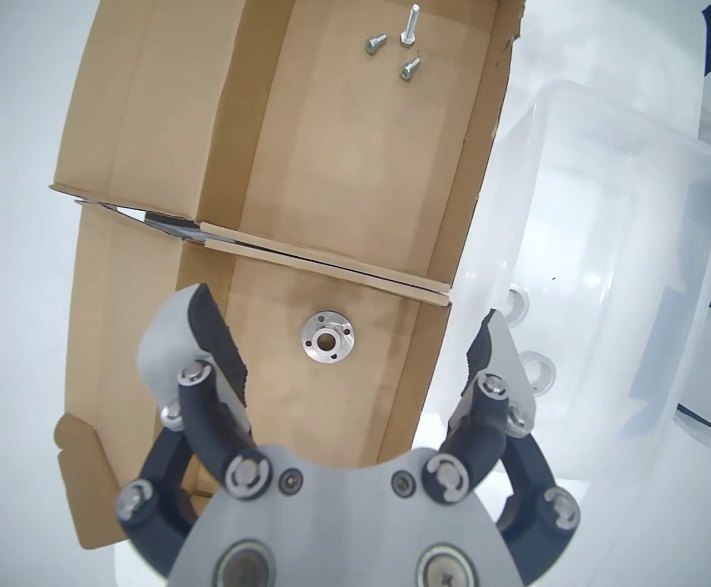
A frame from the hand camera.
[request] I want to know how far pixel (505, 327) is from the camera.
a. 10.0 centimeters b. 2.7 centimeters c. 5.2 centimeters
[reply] a
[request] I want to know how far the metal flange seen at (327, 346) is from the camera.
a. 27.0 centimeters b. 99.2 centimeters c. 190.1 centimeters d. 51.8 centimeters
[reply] a
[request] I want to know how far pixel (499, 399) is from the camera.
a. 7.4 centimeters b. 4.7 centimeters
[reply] a
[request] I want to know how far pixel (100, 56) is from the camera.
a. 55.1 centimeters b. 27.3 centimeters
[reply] b
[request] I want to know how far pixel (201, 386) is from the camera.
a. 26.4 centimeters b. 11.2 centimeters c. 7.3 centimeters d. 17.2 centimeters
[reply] c
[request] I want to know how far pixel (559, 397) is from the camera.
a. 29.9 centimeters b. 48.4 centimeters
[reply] a
